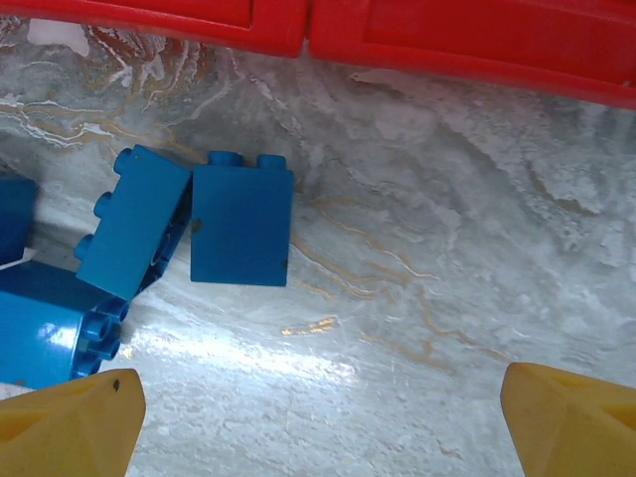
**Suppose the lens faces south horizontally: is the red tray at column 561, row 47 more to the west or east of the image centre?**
west

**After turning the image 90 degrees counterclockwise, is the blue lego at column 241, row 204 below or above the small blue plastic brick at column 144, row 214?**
above

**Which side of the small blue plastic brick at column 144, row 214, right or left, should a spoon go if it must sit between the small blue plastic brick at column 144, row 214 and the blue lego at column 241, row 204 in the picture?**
right

